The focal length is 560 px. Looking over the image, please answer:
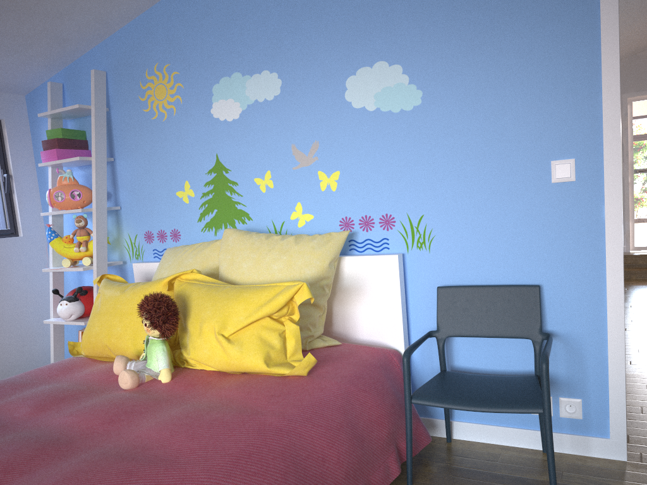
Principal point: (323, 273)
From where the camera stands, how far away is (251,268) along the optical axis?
2.32m

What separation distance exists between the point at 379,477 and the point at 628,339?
3.58 meters

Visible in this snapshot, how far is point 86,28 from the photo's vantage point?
286 centimetres

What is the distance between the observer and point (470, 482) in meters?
2.03

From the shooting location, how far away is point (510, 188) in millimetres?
2137

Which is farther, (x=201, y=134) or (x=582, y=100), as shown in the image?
(x=201, y=134)

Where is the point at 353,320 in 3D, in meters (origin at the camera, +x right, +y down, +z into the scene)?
(0.13, 0.21, 2.45)

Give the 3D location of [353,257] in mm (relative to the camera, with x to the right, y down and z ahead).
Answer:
(129, -66, 2408)

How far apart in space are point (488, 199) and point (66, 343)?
2.78 m

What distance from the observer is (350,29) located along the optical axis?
2.35 m

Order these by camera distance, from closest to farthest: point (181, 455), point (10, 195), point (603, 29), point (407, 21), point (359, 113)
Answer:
point (181, 455), point (603, 29), point (407, 21), point (359, 113), point (10, 195)

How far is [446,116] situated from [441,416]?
126cm

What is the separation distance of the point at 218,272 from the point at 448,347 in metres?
1.06

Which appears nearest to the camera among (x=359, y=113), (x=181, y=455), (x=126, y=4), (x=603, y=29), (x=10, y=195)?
(x=181, y=455)

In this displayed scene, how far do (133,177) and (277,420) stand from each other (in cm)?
195

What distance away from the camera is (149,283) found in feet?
7.60

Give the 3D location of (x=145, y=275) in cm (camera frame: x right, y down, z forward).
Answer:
(-96, 1, 302)

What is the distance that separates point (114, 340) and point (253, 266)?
0.64m

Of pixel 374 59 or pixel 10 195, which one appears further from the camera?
pixel 10 195

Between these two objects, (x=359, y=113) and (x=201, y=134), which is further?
(x=201, y=134)

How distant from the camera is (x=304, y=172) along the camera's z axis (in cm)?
256

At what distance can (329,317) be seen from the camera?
2.51 metres

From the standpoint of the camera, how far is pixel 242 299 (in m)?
2.02
